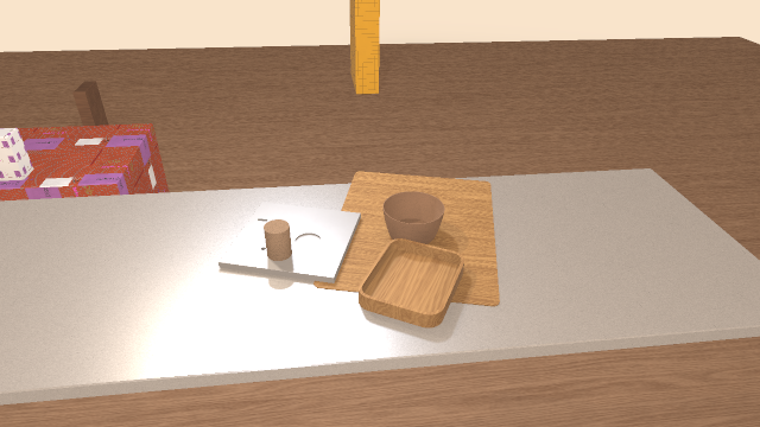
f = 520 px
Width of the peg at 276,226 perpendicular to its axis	1.8 inches
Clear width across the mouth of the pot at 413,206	4.7 inches
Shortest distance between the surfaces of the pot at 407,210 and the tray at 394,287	0.4 inches
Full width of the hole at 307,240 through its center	2.0 inches
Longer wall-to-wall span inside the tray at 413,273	6.6 inches
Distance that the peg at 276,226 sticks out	2.4 inches
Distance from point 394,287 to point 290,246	8.3 inches
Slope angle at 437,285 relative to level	0 deg
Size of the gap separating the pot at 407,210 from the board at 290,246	2.4 inches
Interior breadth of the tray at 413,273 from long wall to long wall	5.4 inches
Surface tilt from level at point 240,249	0 deg
